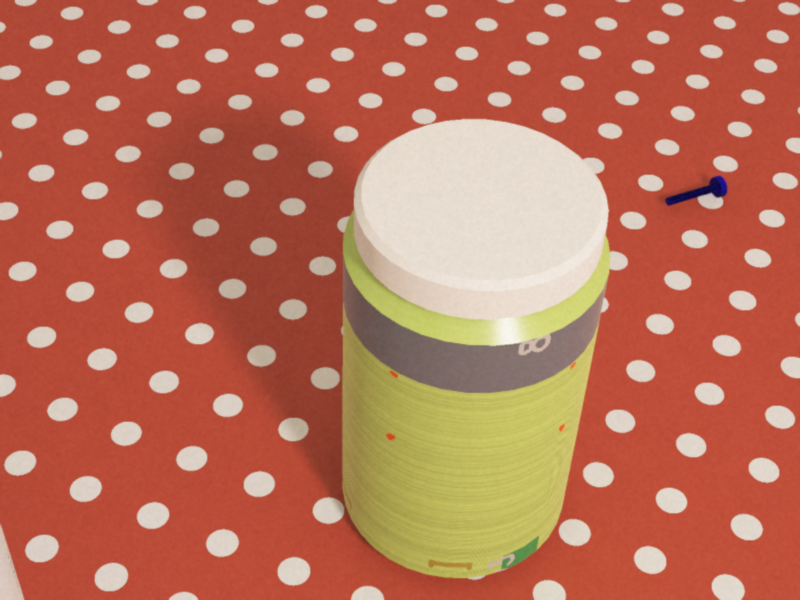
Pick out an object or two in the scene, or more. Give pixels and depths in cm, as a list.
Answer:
- bolt [713,188]: 59.6 cm

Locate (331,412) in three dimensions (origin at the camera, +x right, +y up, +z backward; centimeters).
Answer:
(-2.6, -4.2, -51.0)

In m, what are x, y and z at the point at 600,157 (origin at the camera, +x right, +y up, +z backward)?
(0.091, 0.065, -0.618)

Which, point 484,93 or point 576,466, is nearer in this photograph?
point 576,466

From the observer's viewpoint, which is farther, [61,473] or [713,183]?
[713,183]

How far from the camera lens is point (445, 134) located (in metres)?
0.402

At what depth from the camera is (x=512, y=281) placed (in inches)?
14.20

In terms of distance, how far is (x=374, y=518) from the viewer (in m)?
0.450

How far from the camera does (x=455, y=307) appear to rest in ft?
1.200

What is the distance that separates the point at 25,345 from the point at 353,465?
0.159m

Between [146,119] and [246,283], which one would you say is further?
[146,119]

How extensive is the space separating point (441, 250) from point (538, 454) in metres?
0.084

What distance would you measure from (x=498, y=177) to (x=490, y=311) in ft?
0.147

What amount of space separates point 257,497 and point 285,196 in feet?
0.525

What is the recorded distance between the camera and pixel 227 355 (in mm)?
528

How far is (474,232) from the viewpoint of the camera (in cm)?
37.3

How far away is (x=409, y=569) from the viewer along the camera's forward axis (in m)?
0.463

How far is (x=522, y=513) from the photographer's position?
0.437m
